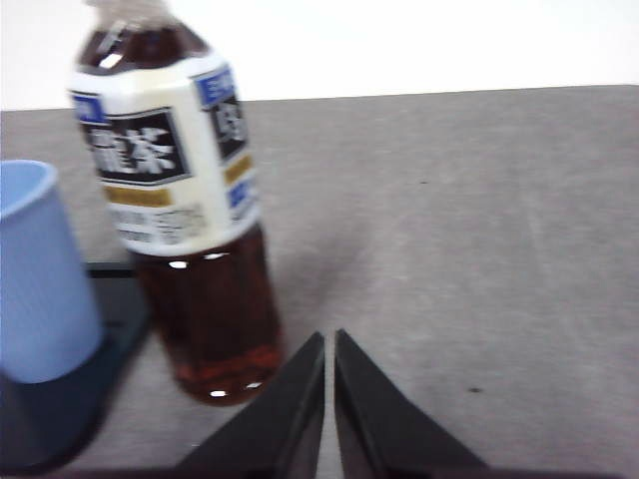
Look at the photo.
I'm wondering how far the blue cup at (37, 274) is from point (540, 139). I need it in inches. 19.3 inches
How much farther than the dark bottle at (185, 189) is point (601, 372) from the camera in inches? 2.3 inches
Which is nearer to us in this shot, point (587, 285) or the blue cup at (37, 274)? the blue cup at (37, 274)
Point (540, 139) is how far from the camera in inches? 19.9 inches
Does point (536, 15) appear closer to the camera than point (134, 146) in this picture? nope
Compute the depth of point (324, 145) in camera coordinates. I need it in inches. 20.8 inches
